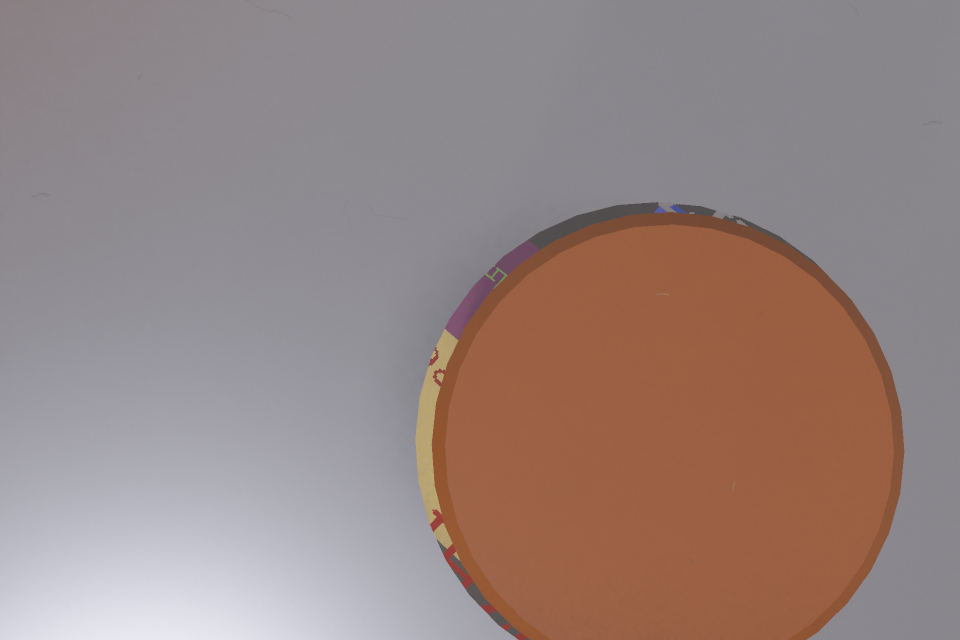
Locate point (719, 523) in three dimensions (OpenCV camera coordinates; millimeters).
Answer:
(35, 30, 268)

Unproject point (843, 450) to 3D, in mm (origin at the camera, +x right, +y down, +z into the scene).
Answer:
(53, 19, 269)

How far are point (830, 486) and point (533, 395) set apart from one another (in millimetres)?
45

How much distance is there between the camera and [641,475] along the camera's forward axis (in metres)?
0.268

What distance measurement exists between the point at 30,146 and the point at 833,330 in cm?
20.2

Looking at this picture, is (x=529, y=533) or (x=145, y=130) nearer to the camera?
(x=529, y=533)

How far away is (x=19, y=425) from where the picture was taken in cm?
39.7

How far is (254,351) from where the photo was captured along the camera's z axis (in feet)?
1.304

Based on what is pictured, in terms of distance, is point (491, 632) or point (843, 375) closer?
point (843, 375)

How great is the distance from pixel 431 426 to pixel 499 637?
0.401 feet

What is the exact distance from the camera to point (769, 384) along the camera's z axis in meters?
0.269

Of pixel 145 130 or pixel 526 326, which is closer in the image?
pixel 526 326

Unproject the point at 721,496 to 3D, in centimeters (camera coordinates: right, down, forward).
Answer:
(3.5, 2.6, 26.8)

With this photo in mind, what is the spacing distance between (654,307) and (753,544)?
1.48 inches

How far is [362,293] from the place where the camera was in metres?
0.398

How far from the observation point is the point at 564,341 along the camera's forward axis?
0.269 m

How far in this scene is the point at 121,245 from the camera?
1.306ft

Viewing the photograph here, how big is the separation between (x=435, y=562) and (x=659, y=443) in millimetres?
137

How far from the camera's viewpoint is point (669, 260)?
269 millimetres

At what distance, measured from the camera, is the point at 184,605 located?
1.300ft

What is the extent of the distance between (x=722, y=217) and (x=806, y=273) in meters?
0.024
